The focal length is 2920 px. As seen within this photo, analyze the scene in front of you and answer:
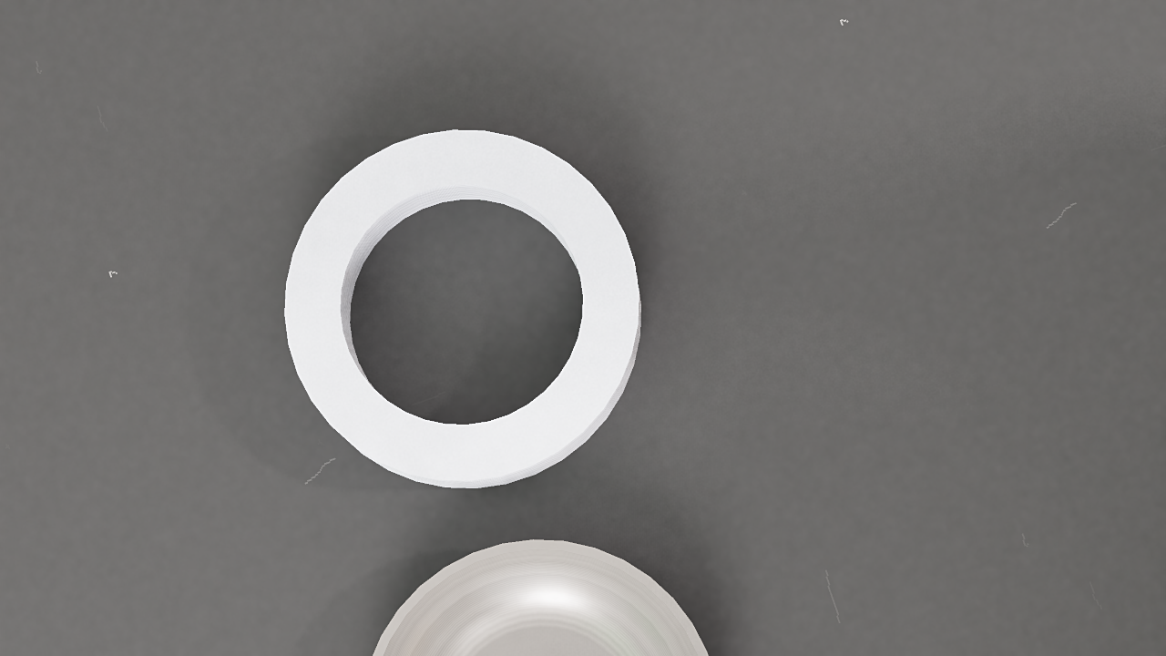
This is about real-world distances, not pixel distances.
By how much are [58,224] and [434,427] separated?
145 millimetres

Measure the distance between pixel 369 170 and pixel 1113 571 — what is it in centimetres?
26.4

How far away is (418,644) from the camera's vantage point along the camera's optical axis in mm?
906

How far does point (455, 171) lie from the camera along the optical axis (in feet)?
3.00

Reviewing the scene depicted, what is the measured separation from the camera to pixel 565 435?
0.90m

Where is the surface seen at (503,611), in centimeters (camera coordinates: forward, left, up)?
(91.2, 2.5, -8.9)

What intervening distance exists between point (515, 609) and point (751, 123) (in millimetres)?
173

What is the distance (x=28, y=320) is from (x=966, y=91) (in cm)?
31.0

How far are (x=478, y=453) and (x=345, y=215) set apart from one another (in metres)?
0.09

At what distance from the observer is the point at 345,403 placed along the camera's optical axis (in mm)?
906

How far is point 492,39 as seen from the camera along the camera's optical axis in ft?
3.11

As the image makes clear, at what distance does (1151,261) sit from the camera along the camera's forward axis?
3.035ft

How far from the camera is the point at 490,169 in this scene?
91.6cm

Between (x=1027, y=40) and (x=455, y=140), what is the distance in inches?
7.37

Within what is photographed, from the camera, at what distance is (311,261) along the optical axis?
91.4cm

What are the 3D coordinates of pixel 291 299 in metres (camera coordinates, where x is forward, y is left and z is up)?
(0.912, 0.091, 0.009)

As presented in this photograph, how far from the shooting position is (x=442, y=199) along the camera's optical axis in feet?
3.06

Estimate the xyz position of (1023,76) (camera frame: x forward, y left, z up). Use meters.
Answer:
(0.936, -0.141, 0.080)
